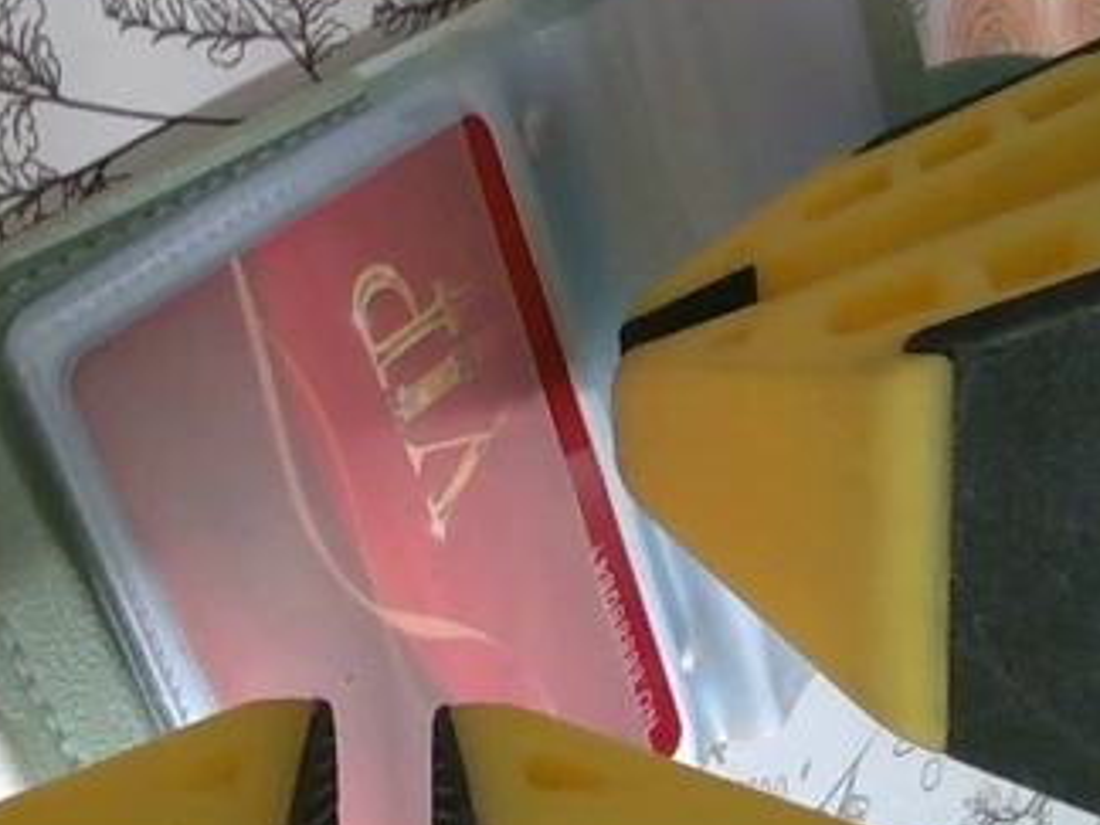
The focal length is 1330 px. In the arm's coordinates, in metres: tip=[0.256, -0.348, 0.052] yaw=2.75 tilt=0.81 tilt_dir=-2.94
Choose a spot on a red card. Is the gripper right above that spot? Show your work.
Red card: pixel (337, 436)
Spot straight below the gripper: (158, 661)
Offset right in the image ≈ 0.020 m
Offset up in the image ≈ 0.018 m
Image right, in the arm's axes = (cos(yaw), sin(yaw)) = (cos(2.75), sin(2.75)) = (-0.924, 0.382)
Image up, in the arm's axes = (-sin(yaw), cos(yaw)) = (-0.382, -0.924)
Move = offset right × image right + offset up × image up = 0.020 × (-0.924, 0.382) + 0.018 × (-0.382, -0.924) = (-0.025, -0.009) m
Target = tip + move = (0.256, -0.348) + (-0.025, -0.009) = (0.231, -0.357) m
Distance to move = √((-0.025)² + (-0.009)²) = 0.027 m
Lined up (within 0.02 m)? 0.027 ≥ 0.02, so no
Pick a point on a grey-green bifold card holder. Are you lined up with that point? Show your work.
Grey-green bifold card holder: pixel (663, 79)
Spot straight below the gripper: (158, 661)
Offset right in the image ≈ 0.073 m
Offset up in the image ≈ 0.055 m
Image right, in the arm's axes = (cos(yaw), sin(yaw)) = (cos(2.75), sin(2.75)) = (-0.924, 0.382)
Image up, in the arm's axes = (-sin(yaw), cos(yaw)) = (-0.382, -0.924)
Move = offset right × image right + offset up × image up = 0.073 × (-0.924, 0.382) + 0.055 × (-0.382, -0.924) = (-0.088, -0.023) m
Target = tip + move = (0.256, -0.348) + (-0.088, -0.023) = (0.168, -0.371) m
Distance to move = √((-0.088)² + (-0.023)²) = 0.091 m
Lined up (within 0.02 m)? 0.091 ≥ 0.02, so no
